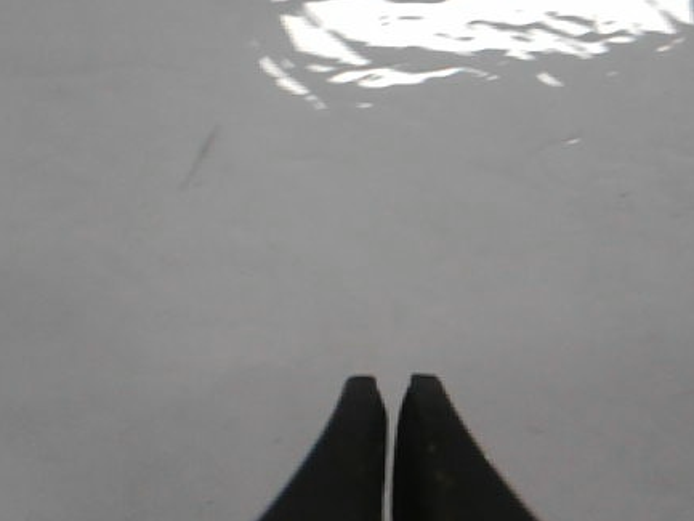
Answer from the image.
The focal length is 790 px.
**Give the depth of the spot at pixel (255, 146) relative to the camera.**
About 188 millimetres

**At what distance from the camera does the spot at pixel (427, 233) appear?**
About 186 millimetres

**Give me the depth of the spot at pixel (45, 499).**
About 174 millimetres

